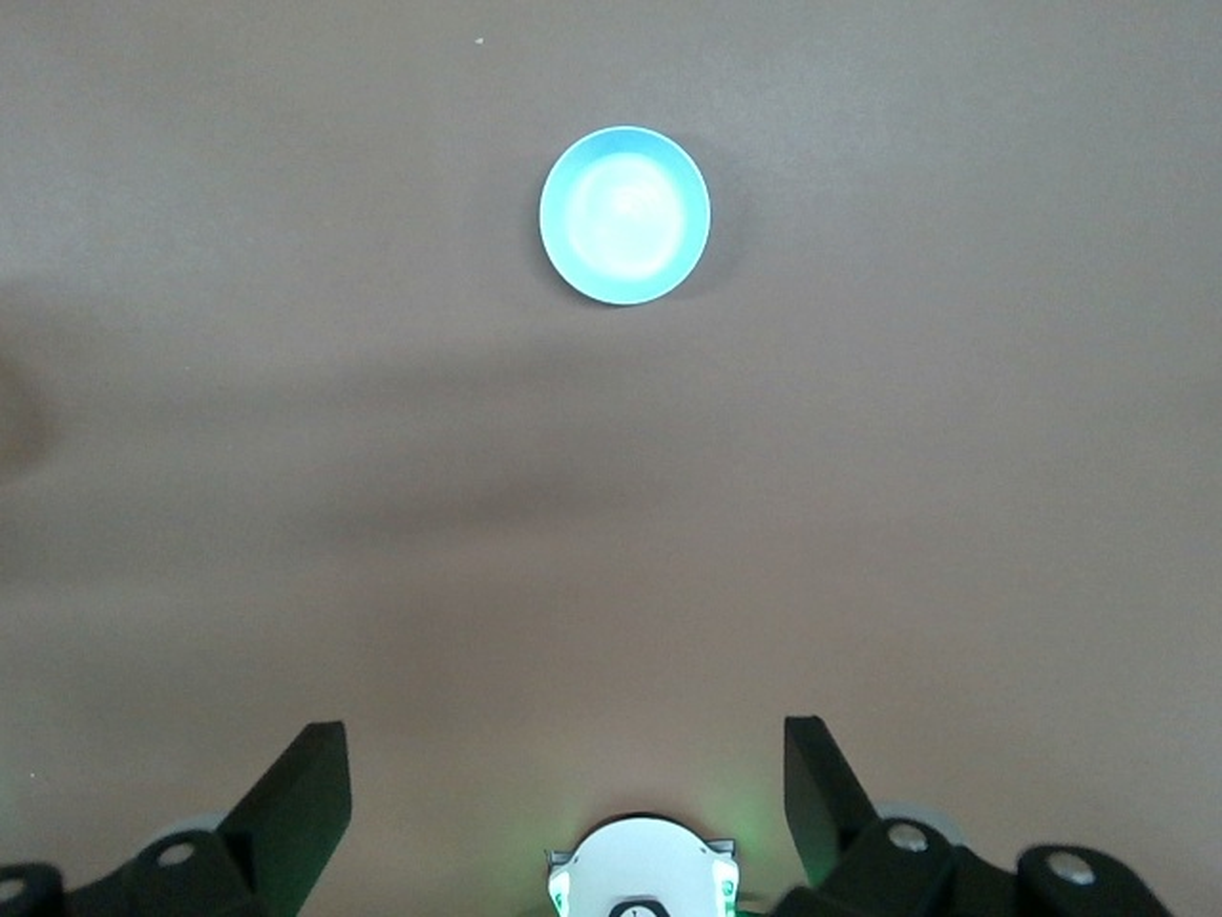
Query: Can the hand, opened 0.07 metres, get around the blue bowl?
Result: Nope.
